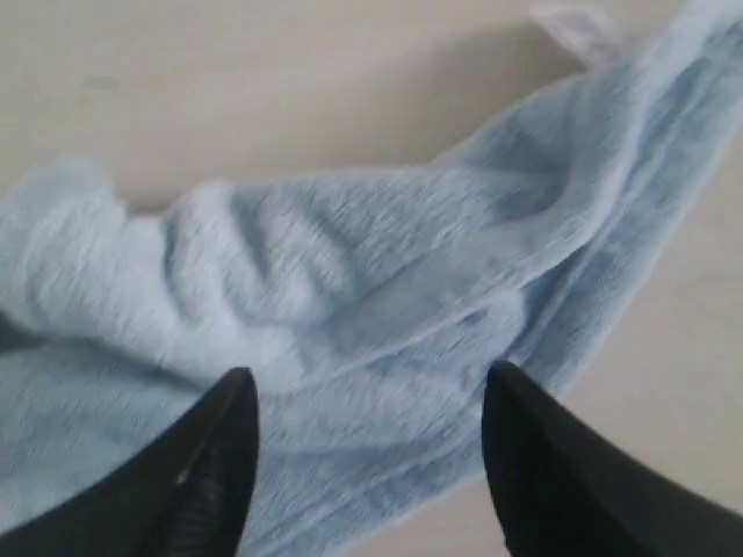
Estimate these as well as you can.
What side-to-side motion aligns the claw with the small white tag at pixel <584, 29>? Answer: Right: 0.080 m.
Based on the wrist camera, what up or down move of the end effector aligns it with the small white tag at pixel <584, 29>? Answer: Up: 0.075 m.
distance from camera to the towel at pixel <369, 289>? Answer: Approximately 0.203 m.
